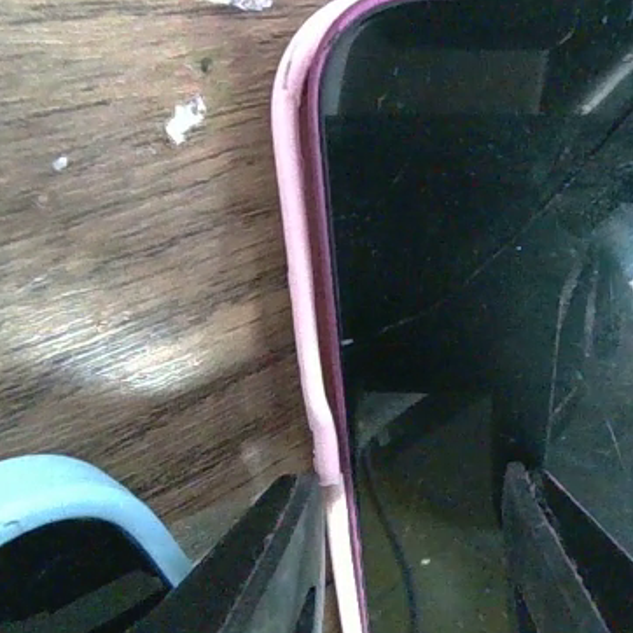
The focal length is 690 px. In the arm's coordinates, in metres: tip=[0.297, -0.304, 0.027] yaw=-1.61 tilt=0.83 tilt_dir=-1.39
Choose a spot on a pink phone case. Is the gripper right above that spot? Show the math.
Pink phone case: at (294, 116)
Spot straight below the gripper: (378, 492)
Offset right in the image ≈ -0.007 m
Offset up in the image ≈ 0.054 m
Image right, in the arm's axes = (cos(yaw), sin(yaw)) = (cos(-1.61), sin(-1.61)) = (-0.039, -0.999)
Image up, in the arm's axes = (-sin(yaw), cos(yaw)) = (0.999, -0.039)
Move = offset right × image right + offset up × image up = -0.007 × (-0.039, -0.999) + 0.054 × (0.999, -0.039) = (0.054, 0.005) m
Target = tip + move = (0.297, -0.304) + (0.054, 0.005) = (0.351, -0.299) m
Length of the move = √(0.054² + 0.005²) = 0.054 m
Lined up (within 0.02 m)? 0.054 ≥ 0.02, so no
